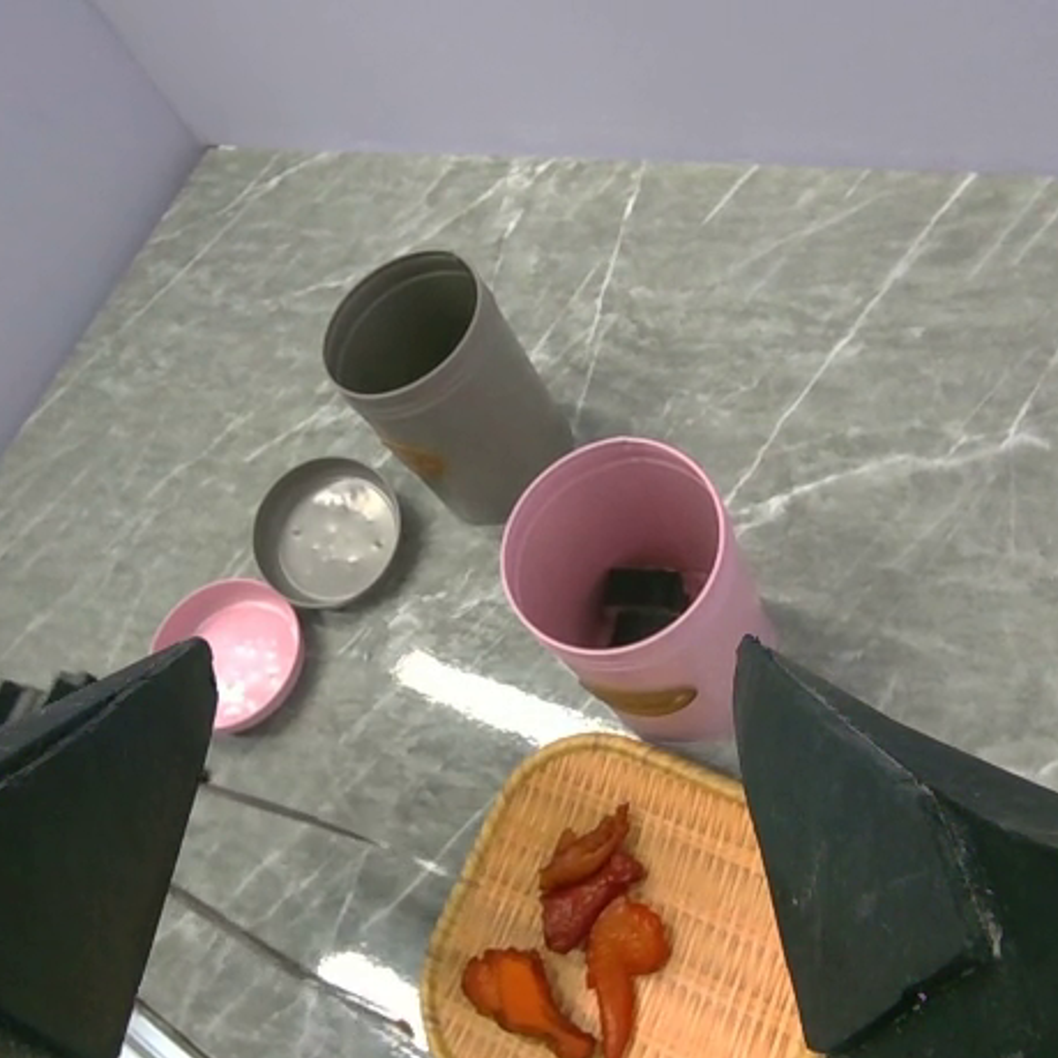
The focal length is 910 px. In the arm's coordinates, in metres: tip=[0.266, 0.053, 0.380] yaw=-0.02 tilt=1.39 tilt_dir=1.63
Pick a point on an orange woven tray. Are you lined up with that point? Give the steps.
Orange woven tray: at (718, 1038)
Spot straight below the gripper: (783, 916)
Gap right in the picture ≈ -0.036 m
Gap up in the picture ≈ -0.055 m
Picture right, in the arm's axes = (cos(yaw), sin(yaw)) = (cos(-0.02), sin(-0.02)) = (1.000, -0.020)
Picture up, in the arm's axes = (-sin(yaw), cos(yaw)) = (0.020, 1.000)
Move = gap right × picture right + gap up × picture up = -0.036 × (1.000, -0.020) + (-0.055) × (0.020, 1.000) = (-0.037, -0.054) m
Target = tip + move = (0.266, 0.053) + (-0.037, -0.054) = (0.229, -0.001) m
Length of the move = √((-0.037)² + (-0.054)²) = 0.065 m
Lined up (within 0.02 m)? 0.065 ≥ 0.02, so no
